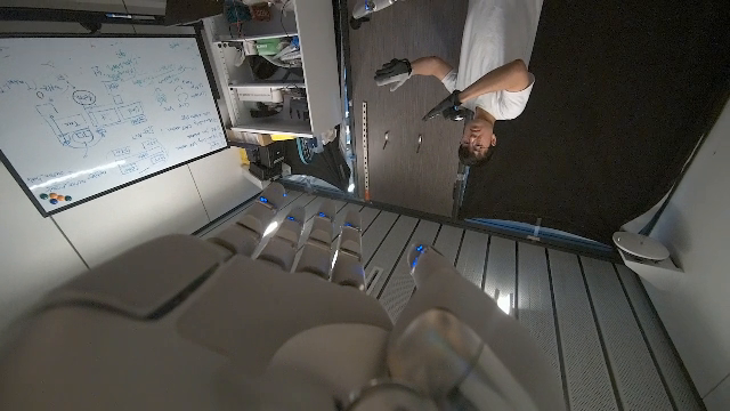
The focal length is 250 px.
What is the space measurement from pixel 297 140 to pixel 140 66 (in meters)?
1.037

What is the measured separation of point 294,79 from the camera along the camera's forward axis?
193.9 centimetres

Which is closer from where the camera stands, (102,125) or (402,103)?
(102,125)

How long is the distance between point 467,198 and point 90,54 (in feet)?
8.279

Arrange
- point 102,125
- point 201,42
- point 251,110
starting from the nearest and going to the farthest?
point 102,125
point 201,42
point 251,110

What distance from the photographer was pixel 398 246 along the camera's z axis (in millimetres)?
2018

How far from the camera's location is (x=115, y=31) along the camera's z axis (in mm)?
1439

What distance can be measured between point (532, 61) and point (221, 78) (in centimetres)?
215.9

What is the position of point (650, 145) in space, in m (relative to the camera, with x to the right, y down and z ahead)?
(1.672, -0.351, 1.456)

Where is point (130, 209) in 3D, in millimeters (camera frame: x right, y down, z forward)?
(-1637, -14, 1805)

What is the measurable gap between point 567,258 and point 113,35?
3106 millimetres

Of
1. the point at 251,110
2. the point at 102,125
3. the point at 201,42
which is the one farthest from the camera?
the point at 251,110

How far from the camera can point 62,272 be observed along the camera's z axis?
63.32 inches

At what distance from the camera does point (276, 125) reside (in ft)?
6.856

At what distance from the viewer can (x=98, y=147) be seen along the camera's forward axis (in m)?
1.469

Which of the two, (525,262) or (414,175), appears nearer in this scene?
(525,262)

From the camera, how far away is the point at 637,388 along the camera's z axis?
113.7 cm

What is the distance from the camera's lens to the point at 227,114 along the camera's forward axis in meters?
2.075

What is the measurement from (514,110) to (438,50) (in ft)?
2.348

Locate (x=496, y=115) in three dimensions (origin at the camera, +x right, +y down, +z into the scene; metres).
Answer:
(0.757, -0.490, 1.401)

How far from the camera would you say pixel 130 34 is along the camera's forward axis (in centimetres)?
146.9

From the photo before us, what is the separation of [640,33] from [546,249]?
1238 millimetres
